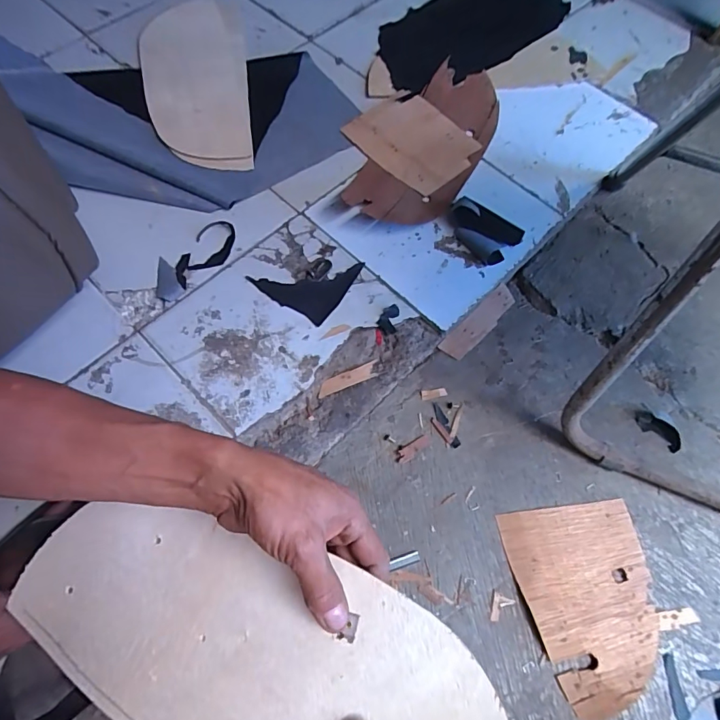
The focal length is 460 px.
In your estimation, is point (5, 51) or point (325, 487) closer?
point (325, 487)

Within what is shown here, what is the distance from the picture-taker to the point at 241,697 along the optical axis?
31.2 centimetres

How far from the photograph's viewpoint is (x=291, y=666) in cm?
30.8

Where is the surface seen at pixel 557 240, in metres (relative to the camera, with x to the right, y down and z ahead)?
(0.310, -0.188, 0.730)

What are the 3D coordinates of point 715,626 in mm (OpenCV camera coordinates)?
(390, 293, 510)

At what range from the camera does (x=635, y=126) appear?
0.819 metres

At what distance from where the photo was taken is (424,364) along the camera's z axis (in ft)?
2.102

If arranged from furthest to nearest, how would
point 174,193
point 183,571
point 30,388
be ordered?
point 174,193 > point 183,571 > point 30,388

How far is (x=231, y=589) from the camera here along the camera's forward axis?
33.9 centimetres

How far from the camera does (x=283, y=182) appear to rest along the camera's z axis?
0.741m

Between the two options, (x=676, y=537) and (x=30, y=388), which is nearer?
(x=30, y=388)

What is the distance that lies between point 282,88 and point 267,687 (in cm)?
86.5

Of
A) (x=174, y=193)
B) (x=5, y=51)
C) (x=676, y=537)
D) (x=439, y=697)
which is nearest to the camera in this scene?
(x=439, y=697)

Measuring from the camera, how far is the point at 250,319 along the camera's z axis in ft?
2.106

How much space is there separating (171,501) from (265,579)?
0.287 feet

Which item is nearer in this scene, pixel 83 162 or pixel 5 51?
pixel 83 162

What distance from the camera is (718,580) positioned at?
1.731ft

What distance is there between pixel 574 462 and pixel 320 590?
0.412m

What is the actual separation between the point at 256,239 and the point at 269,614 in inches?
20.57

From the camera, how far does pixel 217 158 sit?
0.745 m

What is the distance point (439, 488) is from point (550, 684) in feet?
0.733

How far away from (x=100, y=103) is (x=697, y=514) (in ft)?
3.514

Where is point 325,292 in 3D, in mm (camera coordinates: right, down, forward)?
(-49, -97, 664)
